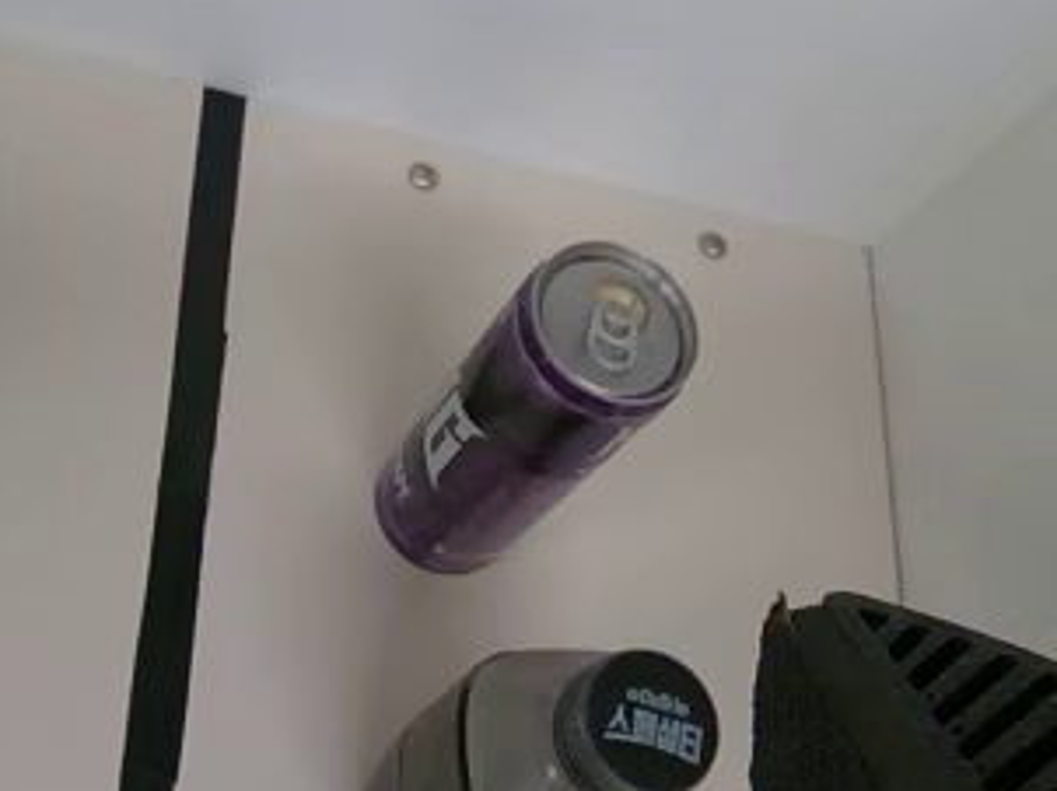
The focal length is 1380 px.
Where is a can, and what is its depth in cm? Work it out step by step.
Pixel: (589, 351)
Edge pixels: (472, 352), (589, 468)
Span in pixels = √((589 - 472)² + (468 - 352)²) = 165 px
Physical span ≈ 5.1 cm
Depth = focal length · physical span / span in pixels = 1380 · 5.1 / 165 = 42.7 cm
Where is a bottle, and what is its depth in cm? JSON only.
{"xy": [544, 778], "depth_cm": 36.3}
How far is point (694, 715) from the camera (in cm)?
35.4
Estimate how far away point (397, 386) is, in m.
0.55
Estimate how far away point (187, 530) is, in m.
0.51
